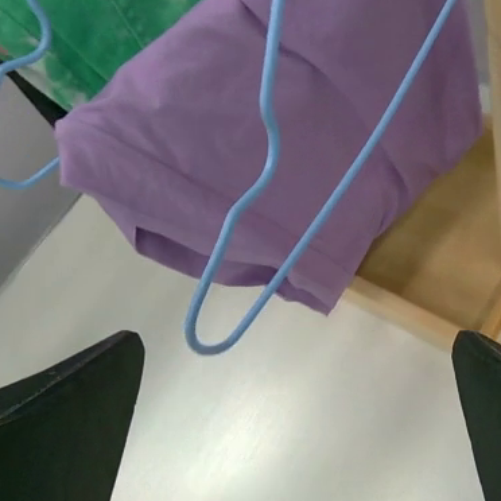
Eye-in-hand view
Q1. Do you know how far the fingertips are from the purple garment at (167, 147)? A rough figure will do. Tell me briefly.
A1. Around 7 in, I'd say.

